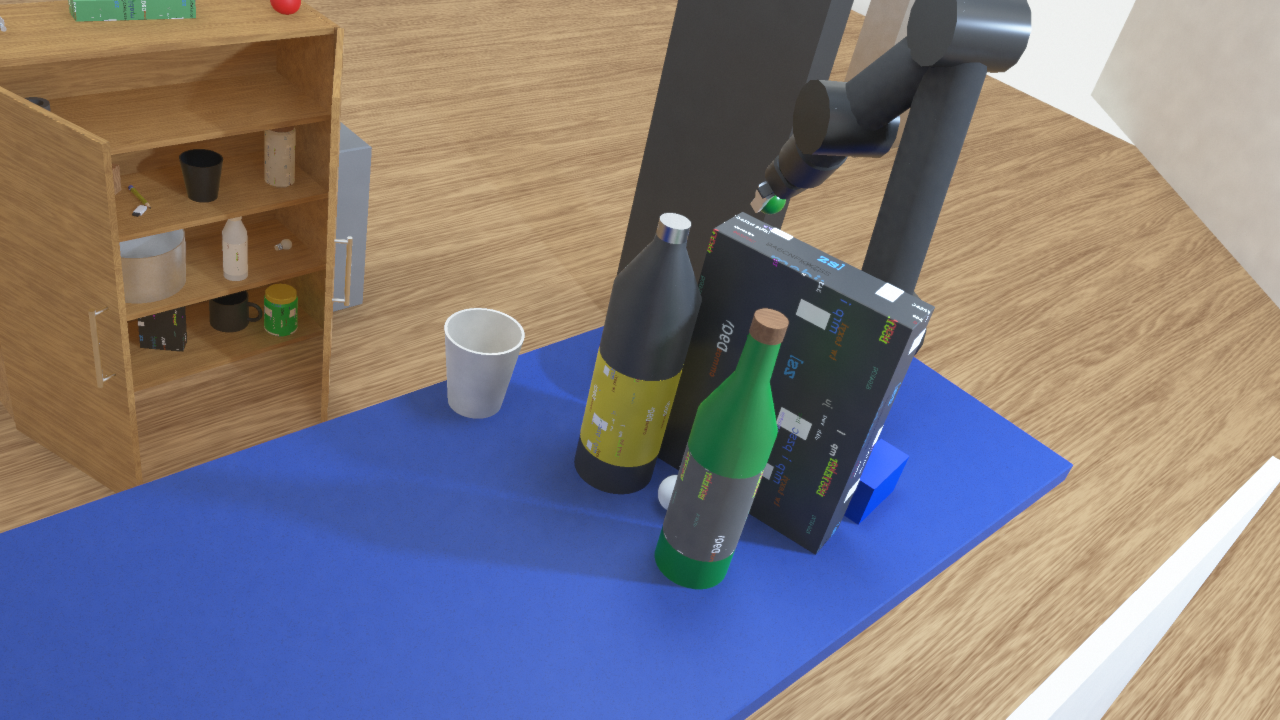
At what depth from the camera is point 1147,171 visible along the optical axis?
489.1cm

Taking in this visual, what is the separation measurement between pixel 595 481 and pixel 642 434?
8.4 centimetres

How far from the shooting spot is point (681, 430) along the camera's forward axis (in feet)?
3.77

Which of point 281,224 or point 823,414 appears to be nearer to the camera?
point 823,414

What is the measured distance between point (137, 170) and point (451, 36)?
237.7 cm

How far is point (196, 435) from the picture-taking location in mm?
2283

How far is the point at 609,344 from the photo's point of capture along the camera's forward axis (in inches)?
40.75

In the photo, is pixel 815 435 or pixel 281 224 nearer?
pixel 815 435

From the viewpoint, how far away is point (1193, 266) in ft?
13.49

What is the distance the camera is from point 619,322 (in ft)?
3.32

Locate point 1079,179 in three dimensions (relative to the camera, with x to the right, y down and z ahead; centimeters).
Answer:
(193.5, -79.5, 462.7)

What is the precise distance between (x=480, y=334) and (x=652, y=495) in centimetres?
26.7

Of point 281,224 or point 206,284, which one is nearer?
point 206,284

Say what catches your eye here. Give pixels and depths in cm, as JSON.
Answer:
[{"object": "cup", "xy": [479, 371], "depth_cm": 112.7}, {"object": "block", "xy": [876, 480], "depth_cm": 114.6}]

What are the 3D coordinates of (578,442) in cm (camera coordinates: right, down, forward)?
(-6.7, 8.9, 113.6)

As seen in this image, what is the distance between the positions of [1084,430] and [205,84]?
8.114 ft

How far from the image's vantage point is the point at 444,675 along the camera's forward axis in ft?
2.95

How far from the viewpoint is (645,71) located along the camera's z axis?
181.59 inches
